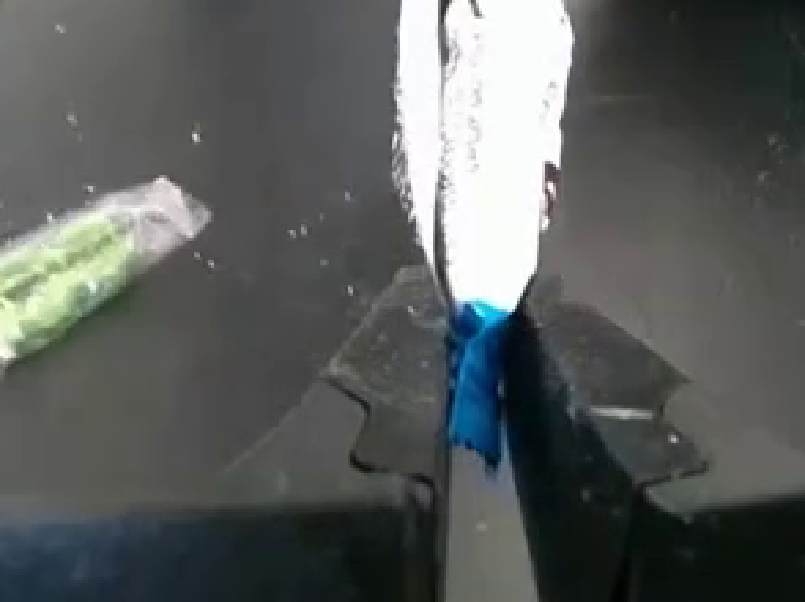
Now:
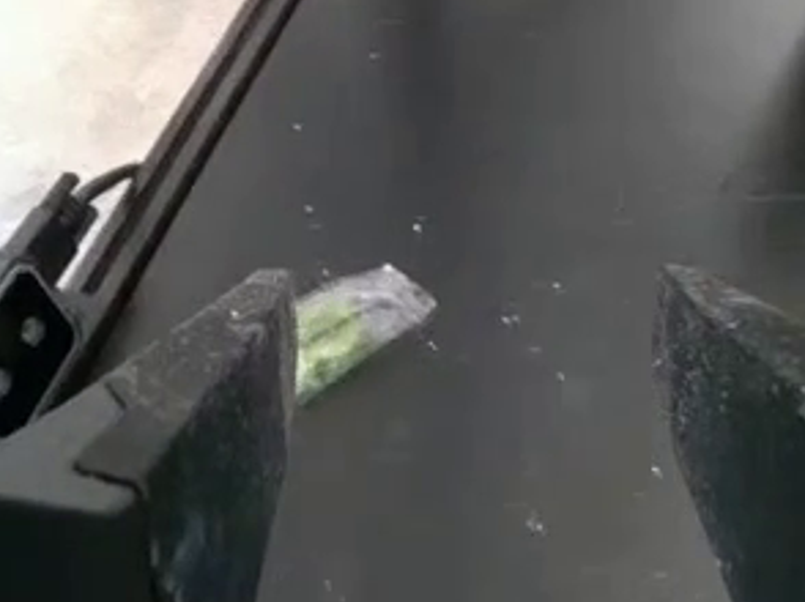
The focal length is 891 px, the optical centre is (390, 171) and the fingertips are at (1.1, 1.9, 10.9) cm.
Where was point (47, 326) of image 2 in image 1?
out of view
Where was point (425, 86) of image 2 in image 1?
out of view
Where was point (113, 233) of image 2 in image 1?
out of view
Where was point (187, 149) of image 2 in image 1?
out of view
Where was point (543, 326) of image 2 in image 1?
[333, 237]
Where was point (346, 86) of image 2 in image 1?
out of view
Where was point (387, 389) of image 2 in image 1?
[155, 314]
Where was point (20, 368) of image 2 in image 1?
out of view
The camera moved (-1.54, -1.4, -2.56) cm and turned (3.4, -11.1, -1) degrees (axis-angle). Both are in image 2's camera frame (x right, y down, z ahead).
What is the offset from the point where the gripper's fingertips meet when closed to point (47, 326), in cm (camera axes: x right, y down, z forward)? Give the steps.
Same point in image 1: out of view, so can't triangulate
Estimated depth ≈ 26.7 cm
Right of the camera = (x − centre x) × depth ÷ focal length = (47 − 390) × 26.7 ÷ 891 = -10.3 cm
Down from the camera = (y − centre y) × depth ÷ focal length = (326 − 171) × 26.7 ÷ 891 = 4.6 cm
From the fingertips = (right, down, depth) − fingertips = (-10.3, 4.6, 26.7) − (1.1, 1.9, 10.9) = (-11.4, 2.7, 15.8) cm
Between the fingers? no
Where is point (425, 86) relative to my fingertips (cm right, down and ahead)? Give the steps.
Same point in image 1: out of view, so can't triangulate
Estimated depth ≈ 36.1 cm
Right of the camera = (x − centre x) × depth ÷ focal length = (425 − 390) × 36.1 ÷ 891 = 1.4 cm
Down from the camera = (y − centre y) × depth ÷ focal length = (86 − 171) × 36.1 ÷ 891 = -3.4 cm
From the fingertips = (right, down, depth) − fingertips = (1.4, -3.4, 36.1) − (1.1, 1.9, 10.9) = (0.3, -5.3, 25.2) cm
Between the fingers? no
